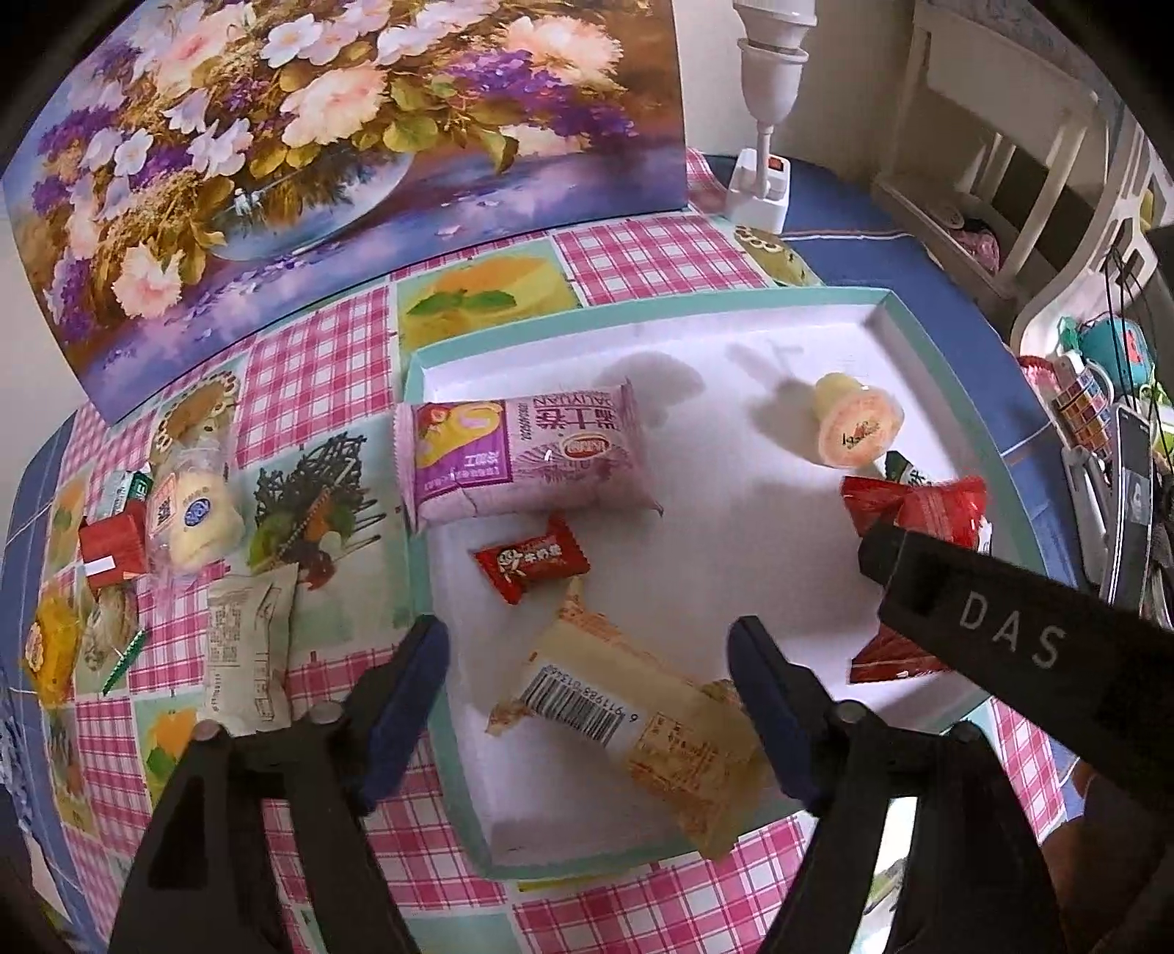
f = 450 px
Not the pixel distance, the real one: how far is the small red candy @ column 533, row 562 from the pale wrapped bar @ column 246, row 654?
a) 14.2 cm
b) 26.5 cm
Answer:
a
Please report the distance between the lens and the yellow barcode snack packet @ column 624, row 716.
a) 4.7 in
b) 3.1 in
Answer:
a
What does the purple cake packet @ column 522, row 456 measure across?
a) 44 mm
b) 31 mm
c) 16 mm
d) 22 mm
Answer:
a
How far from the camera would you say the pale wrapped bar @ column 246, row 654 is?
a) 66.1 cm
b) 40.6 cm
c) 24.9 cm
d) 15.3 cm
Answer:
d
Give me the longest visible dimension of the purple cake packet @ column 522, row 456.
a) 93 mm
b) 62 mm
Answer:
a
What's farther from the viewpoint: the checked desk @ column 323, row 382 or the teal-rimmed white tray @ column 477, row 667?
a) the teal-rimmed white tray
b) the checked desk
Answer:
b
